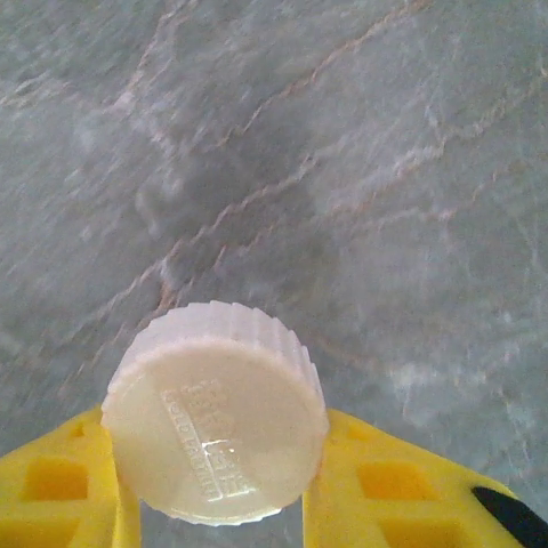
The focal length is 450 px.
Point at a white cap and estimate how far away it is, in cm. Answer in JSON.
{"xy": [215, 417], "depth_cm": 7.8}
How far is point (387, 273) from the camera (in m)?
0.12
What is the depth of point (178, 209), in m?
0.12
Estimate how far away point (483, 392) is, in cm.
13.1
